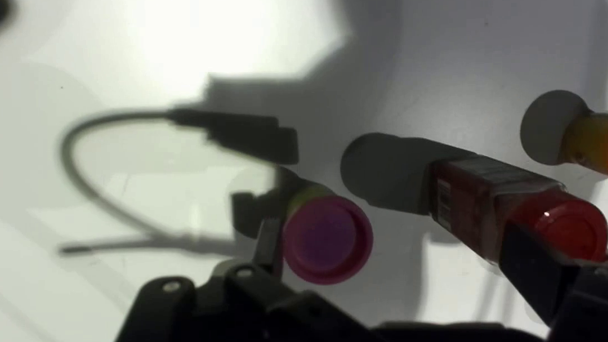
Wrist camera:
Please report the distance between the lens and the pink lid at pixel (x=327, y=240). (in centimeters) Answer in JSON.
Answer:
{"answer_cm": 23}
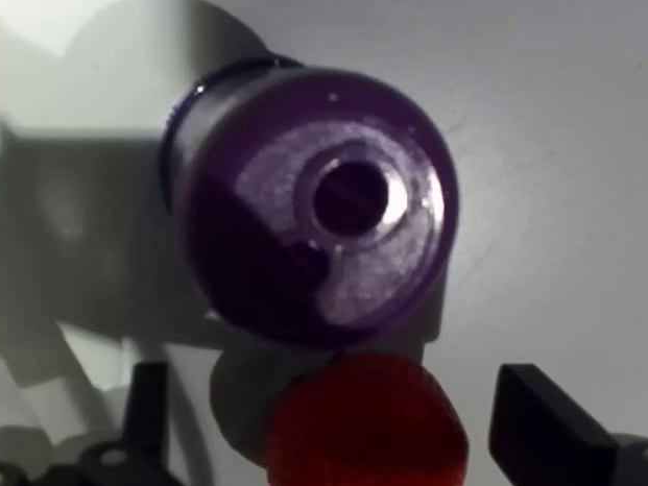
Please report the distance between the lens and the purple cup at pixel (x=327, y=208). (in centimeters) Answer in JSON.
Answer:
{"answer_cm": 12}
